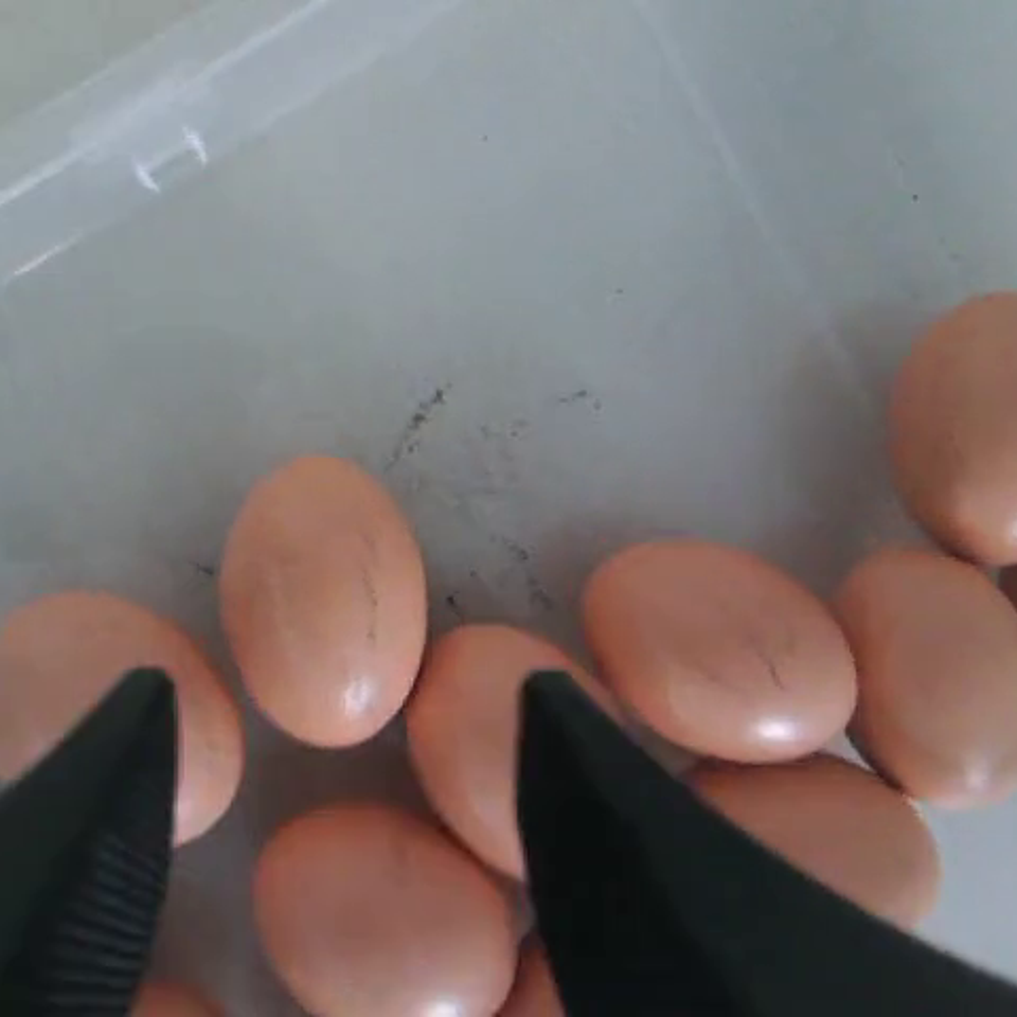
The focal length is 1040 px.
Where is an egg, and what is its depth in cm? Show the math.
Location: (325, 602)
Edge pixels: (322, 458), (322, 746)
Size in the image = 746 − 458 = 288 px
True size ≈ 5.6 cm
Depth = focal length × true size ÷ size in the image = 1040 × 5.6 ÷ 288 = 20.2 cm
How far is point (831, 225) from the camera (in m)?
0.250
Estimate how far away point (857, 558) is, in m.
0.253
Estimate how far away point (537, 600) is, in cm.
24.4
